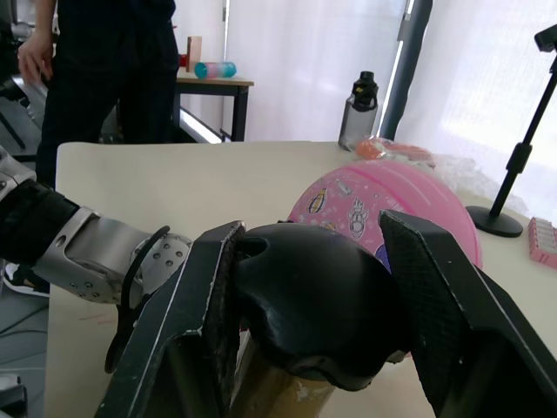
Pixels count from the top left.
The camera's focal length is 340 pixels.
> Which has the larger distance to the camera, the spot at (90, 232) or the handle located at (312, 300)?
The spot at (90, 232).
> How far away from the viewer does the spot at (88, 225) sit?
26.6 cm.
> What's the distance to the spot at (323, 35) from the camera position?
134.4 cm.
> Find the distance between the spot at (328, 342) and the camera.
6.4 cm.
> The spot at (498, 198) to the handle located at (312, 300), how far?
63.8 cm.
